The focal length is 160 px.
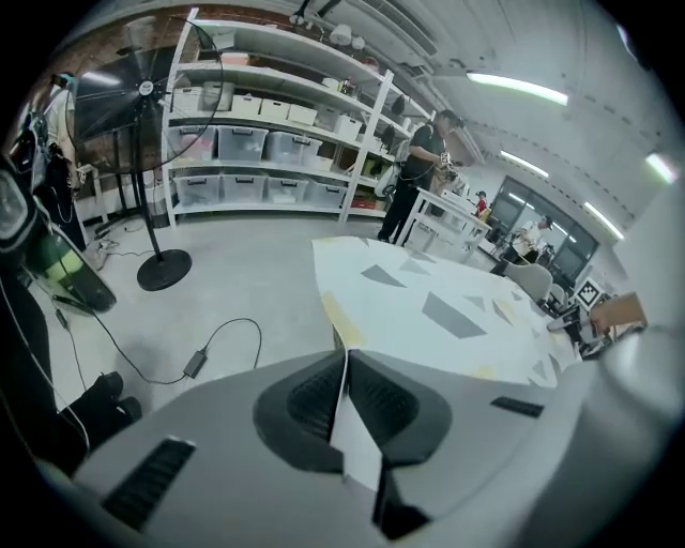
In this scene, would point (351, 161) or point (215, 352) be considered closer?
point (215, 352)

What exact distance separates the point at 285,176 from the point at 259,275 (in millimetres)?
1117

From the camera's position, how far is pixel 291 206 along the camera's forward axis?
5.431 feet

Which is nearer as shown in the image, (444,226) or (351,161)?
(444,226)

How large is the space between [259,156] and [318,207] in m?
0.85

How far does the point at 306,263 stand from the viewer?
1.29 m

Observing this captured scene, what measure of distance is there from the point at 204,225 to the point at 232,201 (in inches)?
14.16

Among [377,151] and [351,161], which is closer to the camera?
[377,151]

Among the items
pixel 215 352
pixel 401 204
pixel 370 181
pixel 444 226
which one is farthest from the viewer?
pixel 370 181

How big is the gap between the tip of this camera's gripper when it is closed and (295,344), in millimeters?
794

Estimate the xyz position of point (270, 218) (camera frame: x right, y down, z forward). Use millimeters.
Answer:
(-821, -664, 1658)

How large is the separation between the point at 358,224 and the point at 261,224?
4.188 feet

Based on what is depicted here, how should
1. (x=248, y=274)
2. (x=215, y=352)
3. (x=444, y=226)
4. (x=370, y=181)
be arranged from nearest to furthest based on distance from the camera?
(x=215, y=352) → (x=248, y=274) → (x=444, y=226) → (x=370, y=181)

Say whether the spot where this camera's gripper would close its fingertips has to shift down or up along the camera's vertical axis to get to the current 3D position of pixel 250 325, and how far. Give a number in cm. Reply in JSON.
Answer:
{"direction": "down", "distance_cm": 20.5}

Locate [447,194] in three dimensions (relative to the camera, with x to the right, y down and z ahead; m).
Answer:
(0.883, -0.714, 1.146)

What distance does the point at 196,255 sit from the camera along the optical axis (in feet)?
3.22

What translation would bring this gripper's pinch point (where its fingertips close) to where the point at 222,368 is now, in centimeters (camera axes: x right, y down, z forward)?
(-56.5, 36.2, 47.1)

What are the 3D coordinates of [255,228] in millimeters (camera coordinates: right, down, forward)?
(-871, -490, 1441)

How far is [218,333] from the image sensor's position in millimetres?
690

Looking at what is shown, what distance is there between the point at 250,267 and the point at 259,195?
2.812 ft

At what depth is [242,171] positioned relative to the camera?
122.8 cm

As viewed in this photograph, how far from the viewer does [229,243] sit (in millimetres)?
1189

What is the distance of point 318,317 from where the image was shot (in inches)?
37.92

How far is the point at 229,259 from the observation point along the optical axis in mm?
1064

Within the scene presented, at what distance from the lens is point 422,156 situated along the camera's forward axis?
3.994 feet

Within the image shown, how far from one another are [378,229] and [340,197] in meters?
0.74

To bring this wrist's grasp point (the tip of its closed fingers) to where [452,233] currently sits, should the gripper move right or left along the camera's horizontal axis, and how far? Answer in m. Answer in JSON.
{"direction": "right", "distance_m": 0.862}
